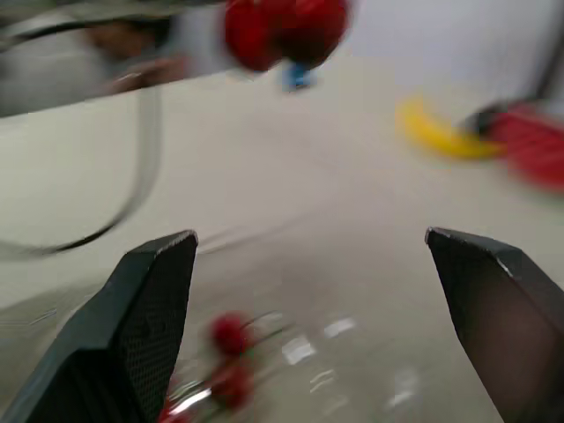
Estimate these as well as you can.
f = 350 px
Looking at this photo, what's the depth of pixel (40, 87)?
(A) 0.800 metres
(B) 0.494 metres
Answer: (A)
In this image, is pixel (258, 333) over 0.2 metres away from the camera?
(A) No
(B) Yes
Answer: (B)
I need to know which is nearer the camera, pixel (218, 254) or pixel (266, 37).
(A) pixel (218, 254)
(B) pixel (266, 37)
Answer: (B)
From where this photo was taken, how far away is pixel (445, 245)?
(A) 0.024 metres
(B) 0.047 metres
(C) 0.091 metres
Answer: (C)
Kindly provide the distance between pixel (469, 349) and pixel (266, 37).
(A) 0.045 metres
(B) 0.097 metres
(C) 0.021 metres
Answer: (B)
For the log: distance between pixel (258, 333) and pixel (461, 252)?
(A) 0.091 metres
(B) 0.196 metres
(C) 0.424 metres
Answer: (B)
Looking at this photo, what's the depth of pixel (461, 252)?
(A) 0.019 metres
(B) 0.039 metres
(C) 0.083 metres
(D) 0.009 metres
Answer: (C)
